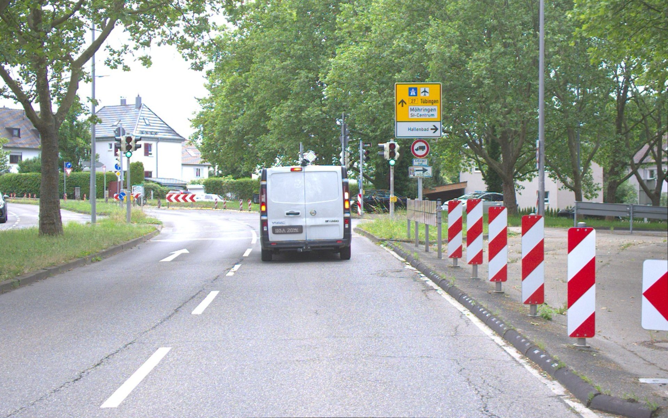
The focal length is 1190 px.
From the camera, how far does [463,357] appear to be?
427 inches

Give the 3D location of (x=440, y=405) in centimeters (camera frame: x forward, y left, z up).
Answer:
(851, -78, -142)

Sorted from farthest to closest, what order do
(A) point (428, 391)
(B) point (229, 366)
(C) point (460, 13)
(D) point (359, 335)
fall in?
(C) point (460, 13), (D) point (359, 335), (B) point (229, 366), (A) point (428, 391)

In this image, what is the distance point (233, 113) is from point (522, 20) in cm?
3023

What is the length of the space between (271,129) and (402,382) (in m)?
70.9

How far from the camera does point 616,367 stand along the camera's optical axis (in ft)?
33.7

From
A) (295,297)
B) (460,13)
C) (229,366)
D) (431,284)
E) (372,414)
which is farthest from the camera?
(460,13)

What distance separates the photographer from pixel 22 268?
20363mm

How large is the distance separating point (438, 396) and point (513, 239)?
7.35 metres

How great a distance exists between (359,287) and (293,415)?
1003cm

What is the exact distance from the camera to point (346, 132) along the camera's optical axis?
241ft

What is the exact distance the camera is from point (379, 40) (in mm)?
60108

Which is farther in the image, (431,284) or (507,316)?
(431,284)

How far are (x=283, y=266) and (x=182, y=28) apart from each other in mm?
16042

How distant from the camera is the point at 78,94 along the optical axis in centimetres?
3161

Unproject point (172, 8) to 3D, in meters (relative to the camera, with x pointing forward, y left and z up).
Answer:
(34.00, 4.55, 5.56)

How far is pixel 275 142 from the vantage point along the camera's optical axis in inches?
3066

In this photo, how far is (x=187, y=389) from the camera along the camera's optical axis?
9.15 m

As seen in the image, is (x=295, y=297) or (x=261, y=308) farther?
(x=295, y=297)

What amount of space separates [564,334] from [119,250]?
1794 centimetres

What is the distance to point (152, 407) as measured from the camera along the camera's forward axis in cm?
839

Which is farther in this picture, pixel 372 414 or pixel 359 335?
pixel 359 335

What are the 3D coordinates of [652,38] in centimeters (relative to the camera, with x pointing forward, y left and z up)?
(2913, -785, 404)
